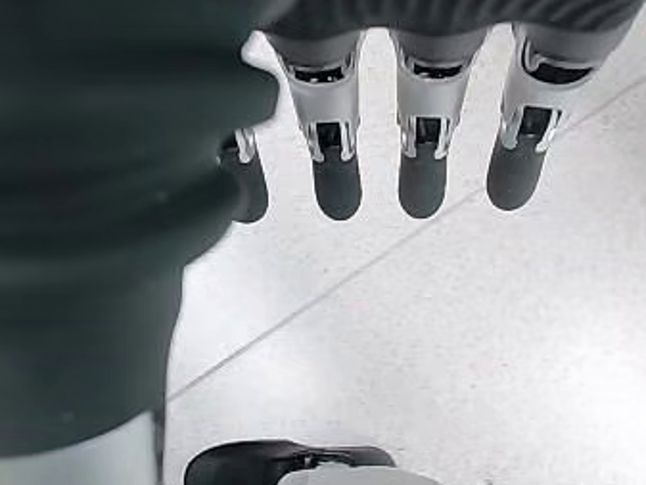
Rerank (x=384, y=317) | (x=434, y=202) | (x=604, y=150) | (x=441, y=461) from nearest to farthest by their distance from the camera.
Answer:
(x=434, y=202)
(x=441, y=461)
(x=384, y=317)
(x=604, y=150)

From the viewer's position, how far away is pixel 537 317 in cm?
58.3

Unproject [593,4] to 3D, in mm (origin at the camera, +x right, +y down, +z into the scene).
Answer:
(41, -35, 99)

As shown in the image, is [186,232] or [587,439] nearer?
[186,232]

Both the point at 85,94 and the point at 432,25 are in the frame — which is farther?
the point at 432,25

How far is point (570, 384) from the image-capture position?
1.840 ft

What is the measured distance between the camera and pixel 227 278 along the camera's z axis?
1.956 feet

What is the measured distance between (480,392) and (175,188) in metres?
0.55

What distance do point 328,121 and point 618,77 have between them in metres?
0.60

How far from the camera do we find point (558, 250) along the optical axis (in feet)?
1.99

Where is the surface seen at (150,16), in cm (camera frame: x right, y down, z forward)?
(-1.3, -1.7, 5.2)

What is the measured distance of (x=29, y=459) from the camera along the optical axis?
0.06 meters

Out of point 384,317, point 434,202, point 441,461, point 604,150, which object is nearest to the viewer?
point 434,202

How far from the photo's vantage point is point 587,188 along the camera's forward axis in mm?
626

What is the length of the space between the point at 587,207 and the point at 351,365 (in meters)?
0.29

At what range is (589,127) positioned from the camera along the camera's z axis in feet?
2.12

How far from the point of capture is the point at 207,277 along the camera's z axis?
0.60 meters

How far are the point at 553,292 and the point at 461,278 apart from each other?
9.1 centimetres

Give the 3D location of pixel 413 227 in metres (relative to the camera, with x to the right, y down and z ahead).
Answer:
(0.090, -0.014, 0.614)

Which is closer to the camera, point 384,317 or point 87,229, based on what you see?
point 87,229

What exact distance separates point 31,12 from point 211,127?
1.8 cm

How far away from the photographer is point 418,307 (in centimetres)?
58.6

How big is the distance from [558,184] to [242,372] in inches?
14.53
